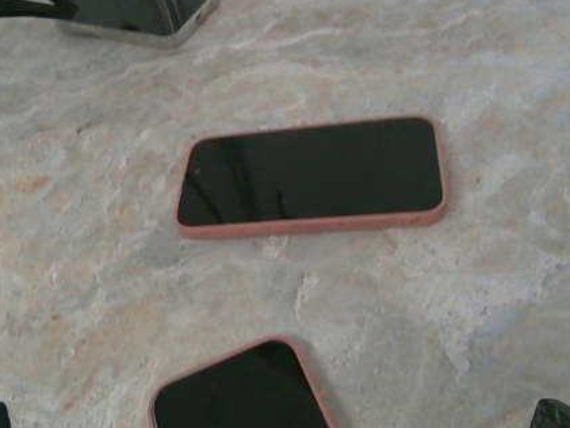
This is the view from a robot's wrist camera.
Input: Does the gap between the lens and point <114, 252> exceed 0.2 m?
Output: Yes
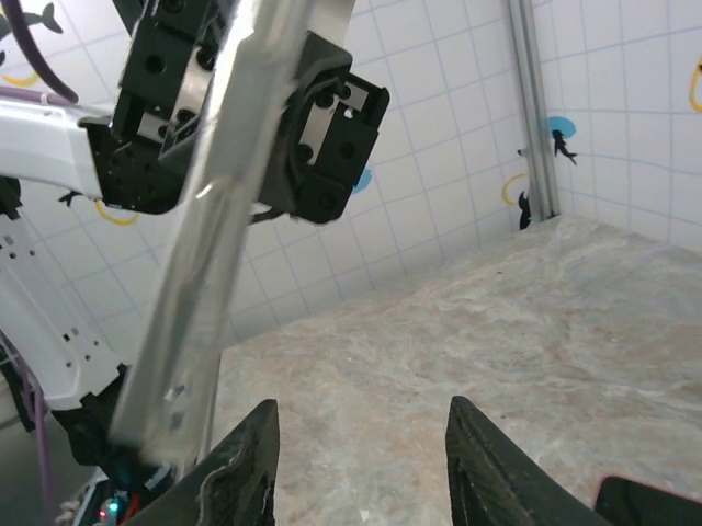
Input: Does the gap between the lens and point <182, 77> exceed 0.4 m?
Output: No
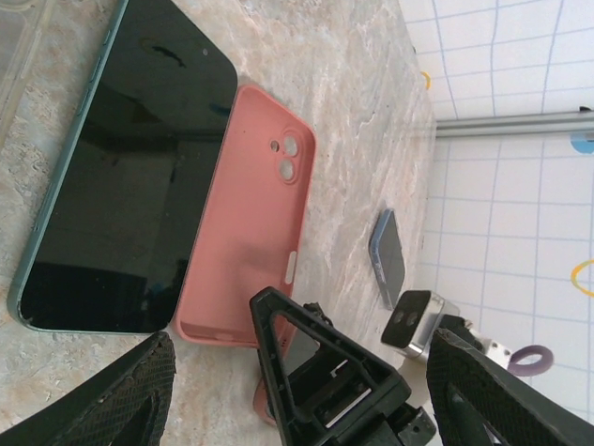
Input: Does the gap between the lens and point <464, 212> exceed 2 m?
Output: No
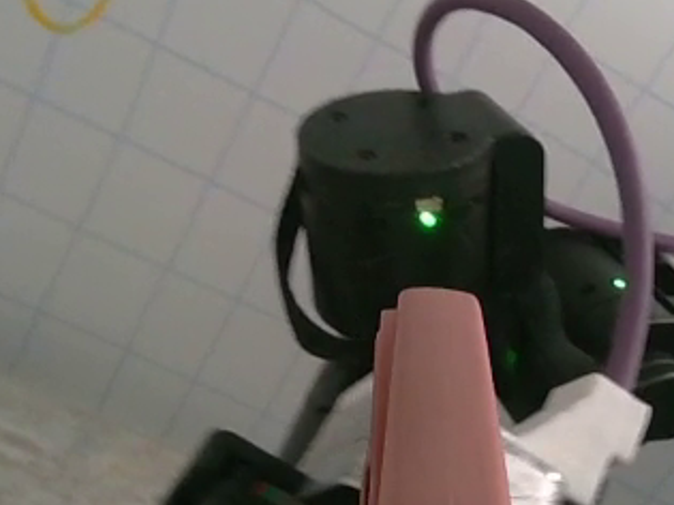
Input: Does the gap between the lens and point <377, 170> exceed 0.5 m?
Output: No
